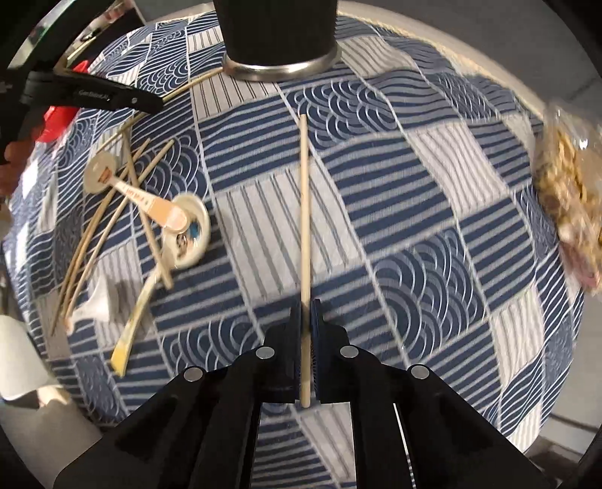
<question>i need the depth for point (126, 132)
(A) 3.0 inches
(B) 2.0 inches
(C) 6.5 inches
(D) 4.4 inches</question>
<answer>(C)</answer>
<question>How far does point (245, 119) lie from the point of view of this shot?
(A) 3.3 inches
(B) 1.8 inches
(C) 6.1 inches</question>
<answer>(C)</answer>
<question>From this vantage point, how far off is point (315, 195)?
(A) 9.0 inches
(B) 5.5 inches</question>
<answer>(B)</answer>
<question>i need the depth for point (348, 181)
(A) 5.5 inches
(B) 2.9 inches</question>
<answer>(A)</answer>
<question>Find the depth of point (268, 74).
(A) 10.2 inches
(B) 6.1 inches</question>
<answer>(B)</answer>
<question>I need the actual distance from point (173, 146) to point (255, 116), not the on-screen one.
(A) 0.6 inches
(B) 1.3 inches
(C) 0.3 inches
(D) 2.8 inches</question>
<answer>(D)</answer>
